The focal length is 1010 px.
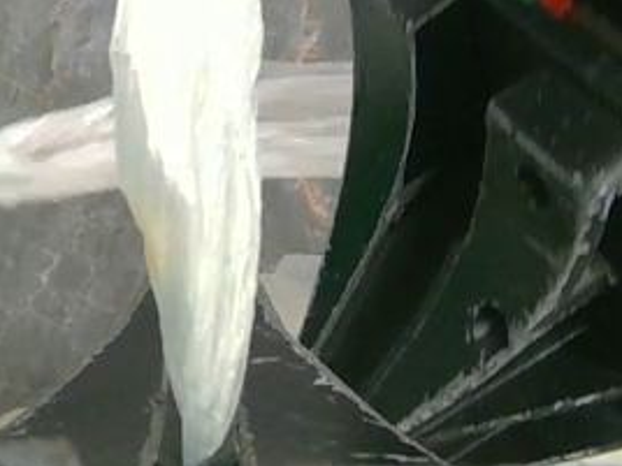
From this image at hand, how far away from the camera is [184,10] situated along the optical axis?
0.254 feet

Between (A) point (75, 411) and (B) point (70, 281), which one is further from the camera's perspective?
(B) point (70, 281)

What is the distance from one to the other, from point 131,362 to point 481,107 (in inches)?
3.77

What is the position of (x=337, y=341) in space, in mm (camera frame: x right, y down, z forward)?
(5, 21, 201)

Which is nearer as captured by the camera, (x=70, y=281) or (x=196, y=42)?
(x=196, y=42)

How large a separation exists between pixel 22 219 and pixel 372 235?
0.28m

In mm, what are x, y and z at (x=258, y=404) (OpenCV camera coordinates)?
(-5, 15, 90)

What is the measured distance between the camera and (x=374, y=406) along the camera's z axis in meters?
0.19

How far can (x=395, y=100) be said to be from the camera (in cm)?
17.2

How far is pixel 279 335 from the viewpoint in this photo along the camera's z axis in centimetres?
11.0

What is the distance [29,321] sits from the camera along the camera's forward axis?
1.343ft

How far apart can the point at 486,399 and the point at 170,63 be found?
133 millimetres

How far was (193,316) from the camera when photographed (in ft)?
0.28

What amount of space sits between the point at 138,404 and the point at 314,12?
0.47m

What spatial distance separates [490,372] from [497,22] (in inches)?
2.40

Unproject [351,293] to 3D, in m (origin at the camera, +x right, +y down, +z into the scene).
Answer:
(0.007, 0.011, 0.197)

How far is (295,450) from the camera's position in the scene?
8.0cm

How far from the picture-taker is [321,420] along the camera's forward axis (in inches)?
3.44

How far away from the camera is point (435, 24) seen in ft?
0.52

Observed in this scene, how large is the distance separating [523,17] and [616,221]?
33 millimetres
